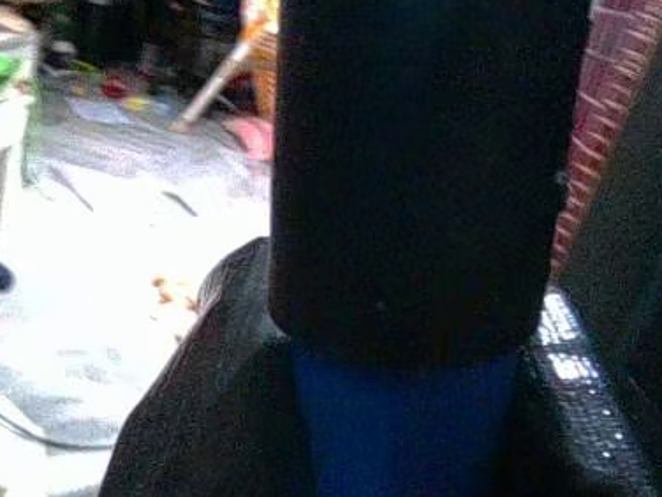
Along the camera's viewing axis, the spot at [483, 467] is 2.5 inches out.
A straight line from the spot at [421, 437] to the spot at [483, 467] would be 0.3 inches long.
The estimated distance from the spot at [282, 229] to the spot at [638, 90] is 31.4 inches.
